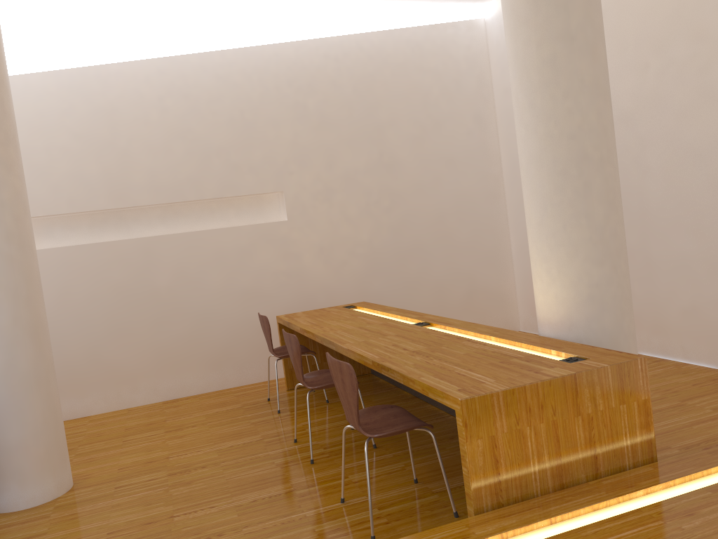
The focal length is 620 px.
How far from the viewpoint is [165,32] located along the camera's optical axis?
530cm

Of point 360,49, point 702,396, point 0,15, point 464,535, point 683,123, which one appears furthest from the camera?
point 360,49

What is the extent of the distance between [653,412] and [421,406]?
1398 millimetres

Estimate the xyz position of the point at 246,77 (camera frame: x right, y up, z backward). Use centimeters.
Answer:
(-98, 167, -540)

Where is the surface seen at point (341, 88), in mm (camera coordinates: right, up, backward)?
(-163, 1646, -5670)

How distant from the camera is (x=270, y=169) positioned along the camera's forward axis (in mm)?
5477

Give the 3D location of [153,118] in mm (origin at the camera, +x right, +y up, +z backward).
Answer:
(-1709, 1249, -5165)

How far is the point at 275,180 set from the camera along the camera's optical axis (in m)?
5.49

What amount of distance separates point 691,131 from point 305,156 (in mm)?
3057

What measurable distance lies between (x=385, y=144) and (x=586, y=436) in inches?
161

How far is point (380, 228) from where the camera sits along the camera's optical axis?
19.1 ft

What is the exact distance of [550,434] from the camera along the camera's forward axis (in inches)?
83.6

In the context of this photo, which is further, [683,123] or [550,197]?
[683,123]

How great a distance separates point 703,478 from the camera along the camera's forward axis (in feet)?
6.92

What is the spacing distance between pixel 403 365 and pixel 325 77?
3718mm

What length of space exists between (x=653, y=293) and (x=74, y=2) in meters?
4.89

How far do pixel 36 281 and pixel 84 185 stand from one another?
1.90m

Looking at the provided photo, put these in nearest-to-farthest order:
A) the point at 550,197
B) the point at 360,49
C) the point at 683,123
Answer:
the point at 550,197
the point at 683,123
the point at 360,49

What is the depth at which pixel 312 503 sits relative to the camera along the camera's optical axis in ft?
9.24

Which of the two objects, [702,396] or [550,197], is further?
[702,396]

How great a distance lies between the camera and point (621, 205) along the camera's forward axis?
2780mm

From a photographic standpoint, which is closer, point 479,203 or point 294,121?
point 294,121

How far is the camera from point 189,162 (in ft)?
17.3
